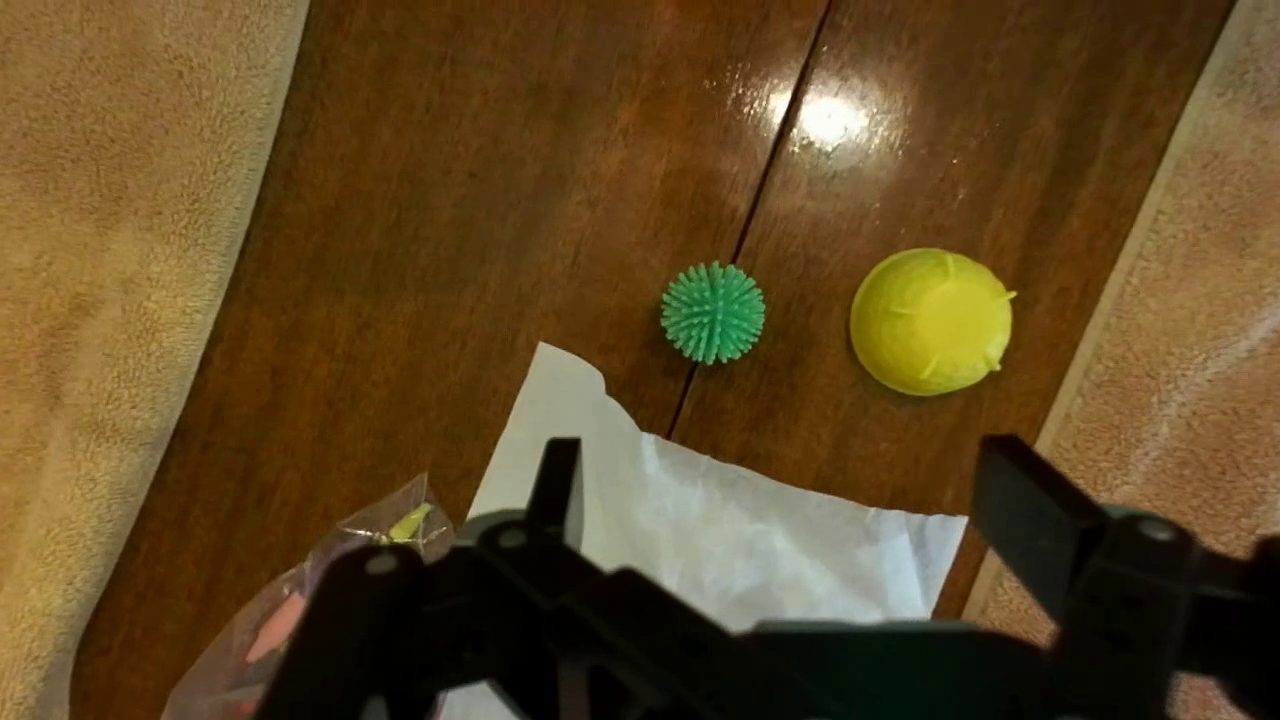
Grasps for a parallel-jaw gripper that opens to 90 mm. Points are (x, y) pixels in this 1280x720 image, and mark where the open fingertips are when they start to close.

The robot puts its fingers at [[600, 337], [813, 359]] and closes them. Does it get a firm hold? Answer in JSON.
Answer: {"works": true}

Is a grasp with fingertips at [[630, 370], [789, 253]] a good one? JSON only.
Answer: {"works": true}

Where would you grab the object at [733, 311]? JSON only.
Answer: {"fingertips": [[682, 245], [738, 384]]}

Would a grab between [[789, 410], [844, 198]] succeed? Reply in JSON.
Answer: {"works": false, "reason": "misses"}

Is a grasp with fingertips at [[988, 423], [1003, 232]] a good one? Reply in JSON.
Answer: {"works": false, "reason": "slips"}

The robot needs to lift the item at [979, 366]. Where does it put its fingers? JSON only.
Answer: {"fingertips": [[918, 226], [920, 418]]}

